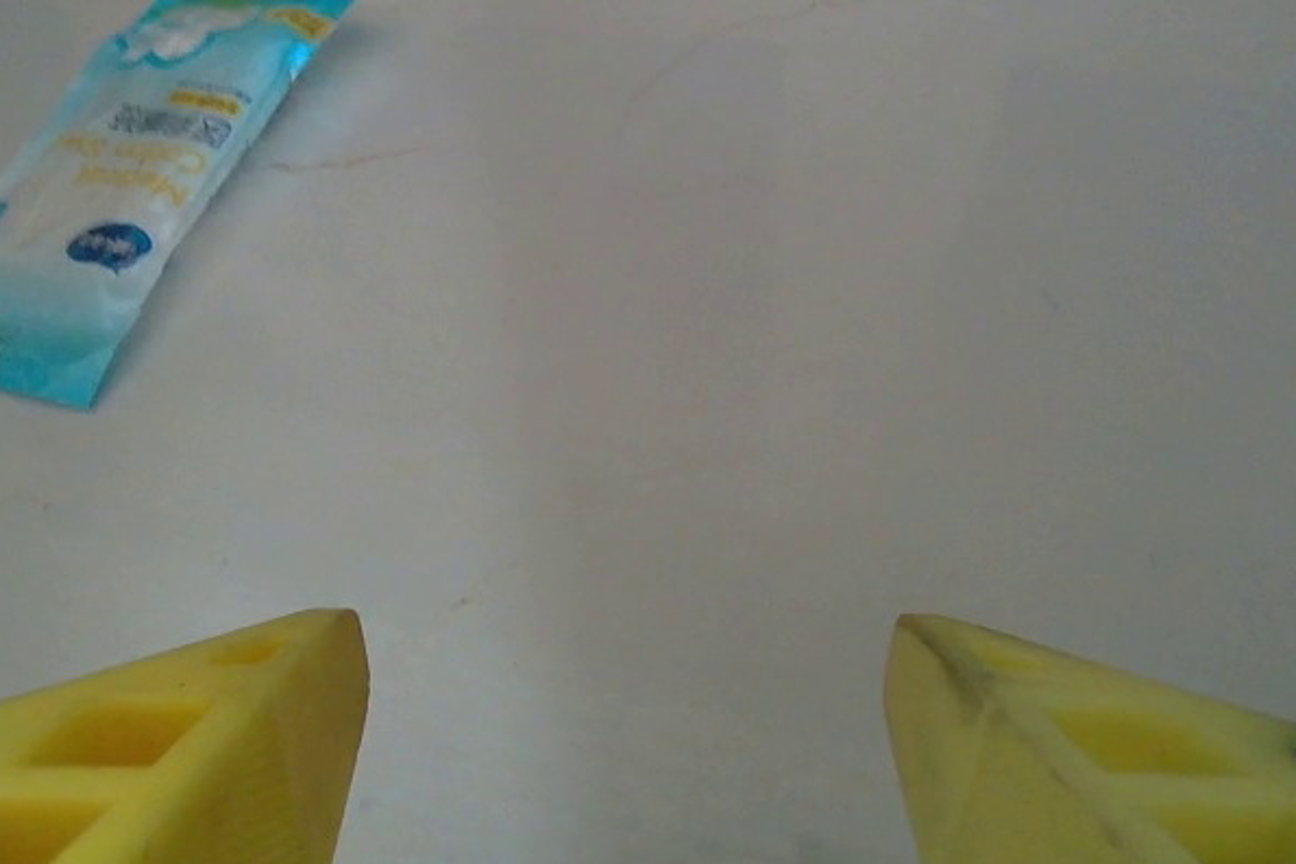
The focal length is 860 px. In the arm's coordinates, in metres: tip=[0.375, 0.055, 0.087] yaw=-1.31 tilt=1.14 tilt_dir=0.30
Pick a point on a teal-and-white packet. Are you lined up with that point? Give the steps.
Teal-and-white packet: pixel (131, 186)
Going straight down, the gripper lands at: (662, 797)
Offset right in the image ≈ -0.160 m
Offset up in the image ≈ 0.168 m
Image right, in the arm's axes = (cos(yaw), sin(yaw)) = (cos(-1.31), sin(-1.31)) = (0.258, -0.966)
Image up, in the arm's axes = (-sin(yaw), cos(yaw)) = (0.966, 0.258)
Move = offset right * image right + offset up * image up = -0.160 * (0.258, -0.966) + 0.168 * (0.966, 0.258) = (0.121, 0.198) m
Goal = tip + move = (0.375, 0.055) + (0.121, 0.198) = (0.496, 0.253) m
Distance to move = sqrt(0.121^2 + 0.198^2) = 0.232 m
Lined up (within 0.02 m)? 0.232 >= 0.02, so no
